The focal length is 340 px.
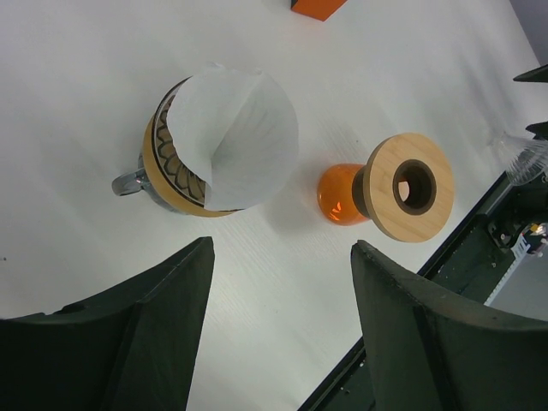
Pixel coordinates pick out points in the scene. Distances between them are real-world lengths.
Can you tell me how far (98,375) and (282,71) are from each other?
45.5cm

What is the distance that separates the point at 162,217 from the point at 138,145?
0.087m

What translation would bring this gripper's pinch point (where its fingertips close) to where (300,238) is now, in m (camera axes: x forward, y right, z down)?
(0.313, 0.030, 0.025)

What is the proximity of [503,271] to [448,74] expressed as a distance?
37.2 cm

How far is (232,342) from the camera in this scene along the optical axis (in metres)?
0.421

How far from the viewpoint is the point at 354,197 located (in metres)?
0.394

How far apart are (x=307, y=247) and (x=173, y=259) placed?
359 mm

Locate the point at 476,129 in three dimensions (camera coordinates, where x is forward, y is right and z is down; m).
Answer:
(0.603, 0.360, -0.139)

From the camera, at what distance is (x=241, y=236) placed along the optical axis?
430 mm

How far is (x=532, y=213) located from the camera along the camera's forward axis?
0.590 m

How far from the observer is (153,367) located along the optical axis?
0.275 feet

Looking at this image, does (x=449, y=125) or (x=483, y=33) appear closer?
(x=449, y=125)

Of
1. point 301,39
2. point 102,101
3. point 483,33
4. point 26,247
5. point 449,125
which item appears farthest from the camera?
point 483,33

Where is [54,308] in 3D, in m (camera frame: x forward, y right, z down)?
(0.350, -0.237, 0.109)

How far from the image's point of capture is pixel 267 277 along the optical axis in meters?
0.442

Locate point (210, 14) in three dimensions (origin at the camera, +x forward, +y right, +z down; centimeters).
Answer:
(42.3, -8.7, -24.5)

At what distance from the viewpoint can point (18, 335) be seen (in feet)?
0.144

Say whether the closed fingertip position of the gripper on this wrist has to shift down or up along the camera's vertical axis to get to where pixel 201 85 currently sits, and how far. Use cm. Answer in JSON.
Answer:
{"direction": "up", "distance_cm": 10.8}

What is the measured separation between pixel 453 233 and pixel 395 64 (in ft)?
0.988

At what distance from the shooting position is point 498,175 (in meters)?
0.622

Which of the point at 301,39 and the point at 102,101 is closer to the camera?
the point at 102,101

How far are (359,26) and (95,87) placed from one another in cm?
38.6

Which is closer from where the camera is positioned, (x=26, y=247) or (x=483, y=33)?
(x=26, y=247)

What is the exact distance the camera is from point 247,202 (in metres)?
0.251

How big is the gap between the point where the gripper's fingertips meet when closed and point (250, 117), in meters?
0.170

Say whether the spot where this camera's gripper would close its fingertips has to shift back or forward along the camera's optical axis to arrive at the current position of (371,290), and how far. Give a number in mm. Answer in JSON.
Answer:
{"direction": "back", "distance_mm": 34}

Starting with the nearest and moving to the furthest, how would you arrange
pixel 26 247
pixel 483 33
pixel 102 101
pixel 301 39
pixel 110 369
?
pixel 110 369 < pixel 26 247 < pixel 102 101 < pixel 301 39 < pixel 483 33
